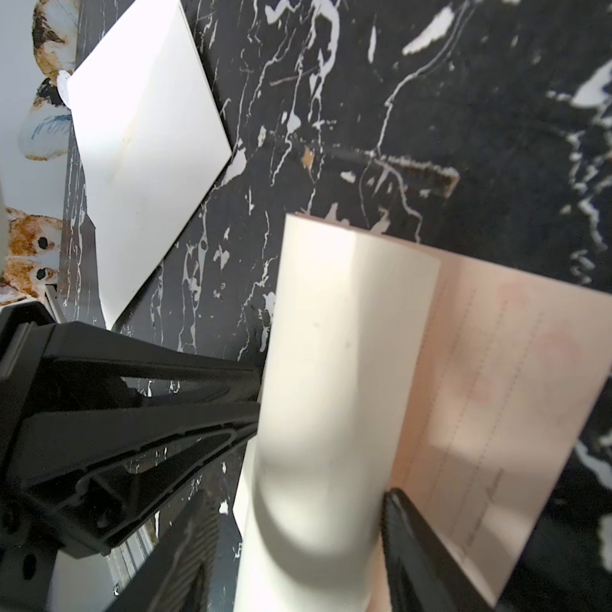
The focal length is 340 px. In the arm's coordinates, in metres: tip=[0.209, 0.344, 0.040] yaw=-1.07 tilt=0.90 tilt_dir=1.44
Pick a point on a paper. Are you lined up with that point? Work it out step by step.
Paper: at (152, 143)
Spot straight below the gripper: (301, 505)
Error right in the picture ≈ -0.168 m
Error up in the picture ≈ 0.158 m
Picture right, in the arm's axes = (cos(yaw), sin(yaw)) = (cos(-1.07), sin(-1.07)) = (0.480, -0.877)
Picture up, in the arm's axes = (-sin(yaw), cos(yaw)) = (0.877, 0.480)
Move = error right · picture right + error up · picture up = -0.168 · (0.480, -0.877) + 0.158 · (0.877, 0.480) = (0.058, 0.223) m
New position = tip + move = (0.209, 0.344) + (0.058, 0.223) = (0.267, 0.567) m
Length of the move = √(0.058² + 0.223²) = 0.230 m
Lined up (within 0.02 m)? 0.230 ≥ 0.02, so no
